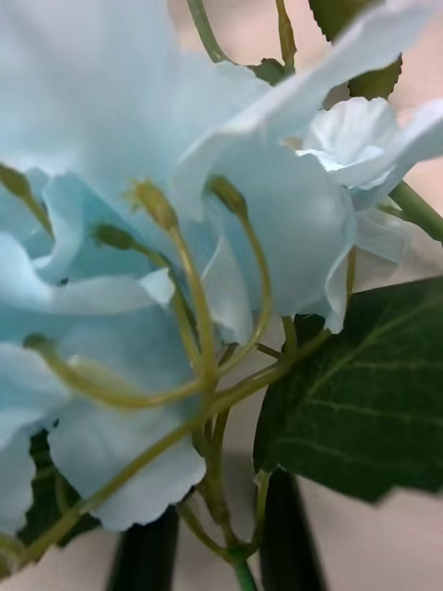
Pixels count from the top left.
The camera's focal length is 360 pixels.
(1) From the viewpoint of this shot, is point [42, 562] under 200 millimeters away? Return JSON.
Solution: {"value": true}
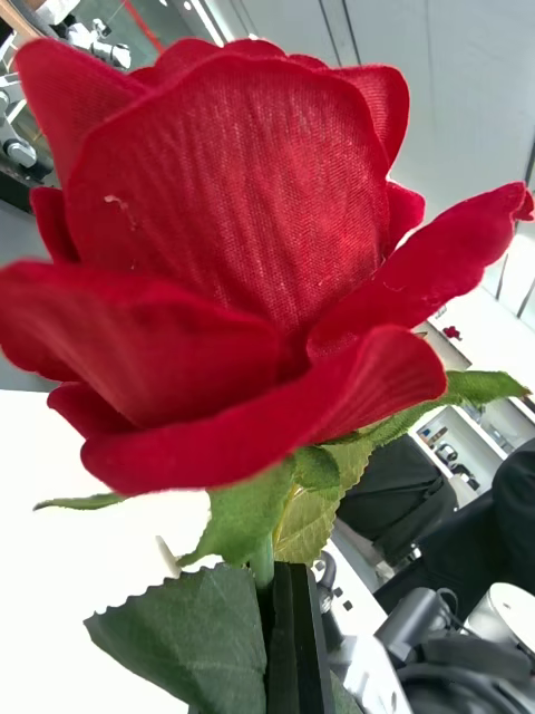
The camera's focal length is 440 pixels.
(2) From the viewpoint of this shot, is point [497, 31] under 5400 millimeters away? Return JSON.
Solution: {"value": true}
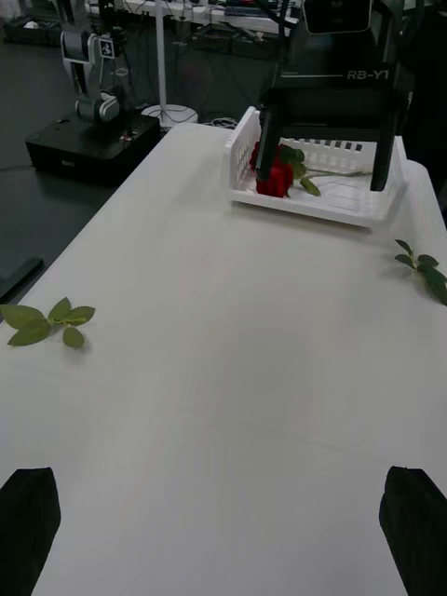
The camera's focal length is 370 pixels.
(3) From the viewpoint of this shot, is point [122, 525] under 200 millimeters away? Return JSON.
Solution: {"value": false}
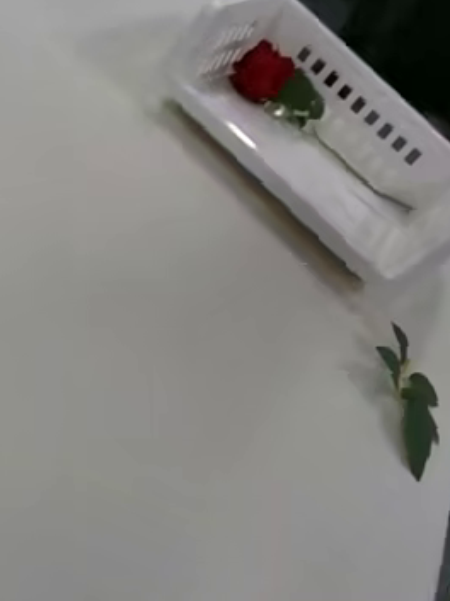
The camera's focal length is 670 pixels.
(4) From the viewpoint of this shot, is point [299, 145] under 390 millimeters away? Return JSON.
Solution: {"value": false}
